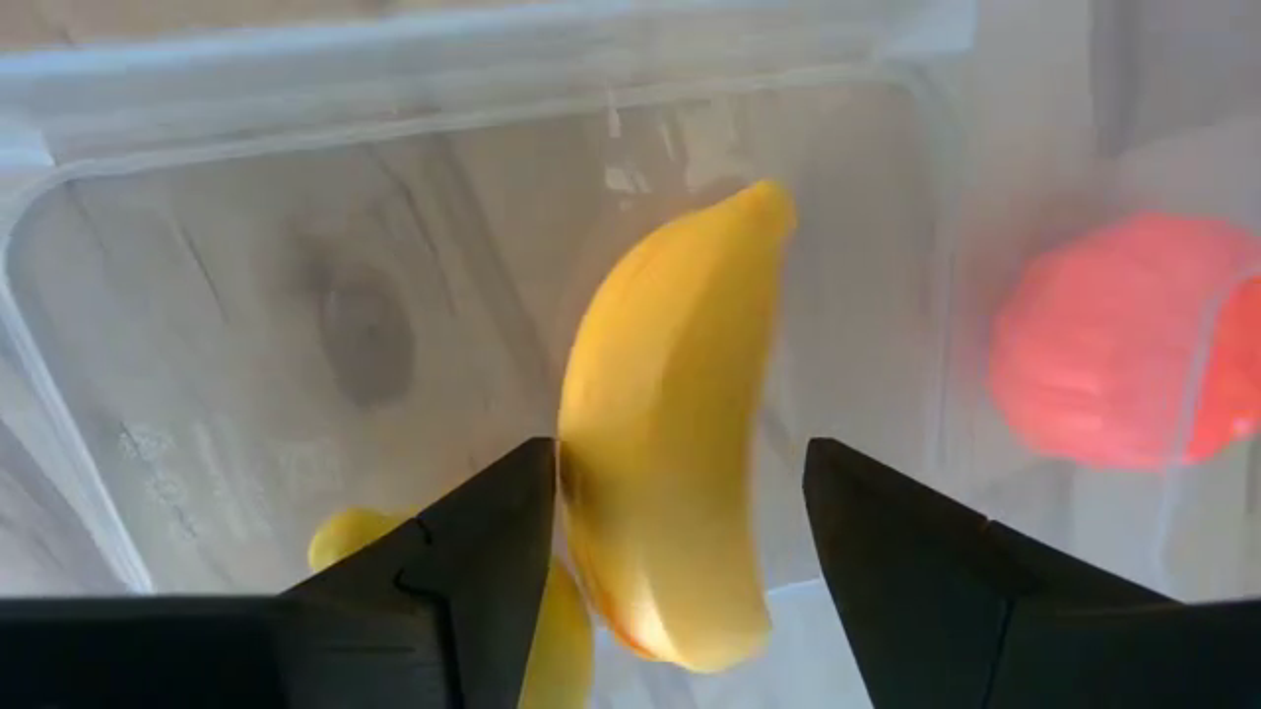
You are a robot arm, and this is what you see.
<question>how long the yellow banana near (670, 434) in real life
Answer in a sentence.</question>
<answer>Tip to tip, the yellow banana near (670, 434) measures about 77 mm.</answer>
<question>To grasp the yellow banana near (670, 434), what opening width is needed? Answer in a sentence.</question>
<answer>The yellow banana near (670, 434) has a width of 34 mm.</answer>
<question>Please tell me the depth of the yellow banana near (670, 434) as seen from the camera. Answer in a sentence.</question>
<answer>Along the camera's viewing axis, the yellow banana near (670, 434) is 102 mm out.</answer>
